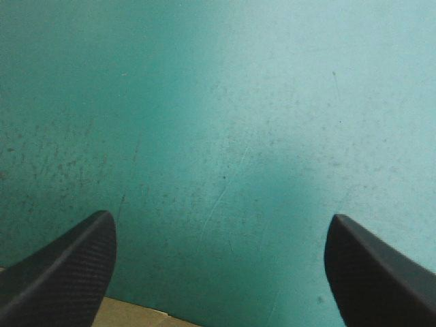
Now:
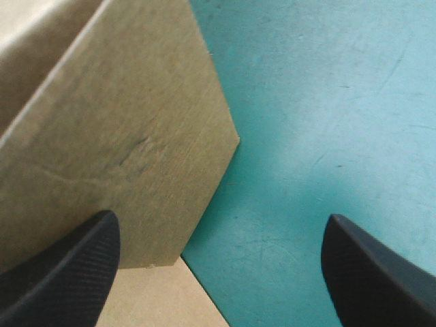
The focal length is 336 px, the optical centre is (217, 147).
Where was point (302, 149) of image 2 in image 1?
out of view
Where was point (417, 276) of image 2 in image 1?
on the gripper
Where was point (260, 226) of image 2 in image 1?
out of view
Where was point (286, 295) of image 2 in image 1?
out of view
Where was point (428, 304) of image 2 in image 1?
on the gripper
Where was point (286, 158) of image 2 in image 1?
out of view
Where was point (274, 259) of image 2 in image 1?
out of view
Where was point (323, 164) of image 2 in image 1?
out of view
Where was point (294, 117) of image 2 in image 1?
out of view
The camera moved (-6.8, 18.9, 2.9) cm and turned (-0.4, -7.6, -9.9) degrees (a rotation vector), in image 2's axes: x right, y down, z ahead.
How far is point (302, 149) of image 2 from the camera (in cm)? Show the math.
In image 1: out of view, so can't triangulate
Depth ≈ 24.4 cm
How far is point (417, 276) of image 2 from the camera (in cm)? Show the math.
In image 1: it moves with the camera, so can't triangulate
Depth ≈ 8.1 cm
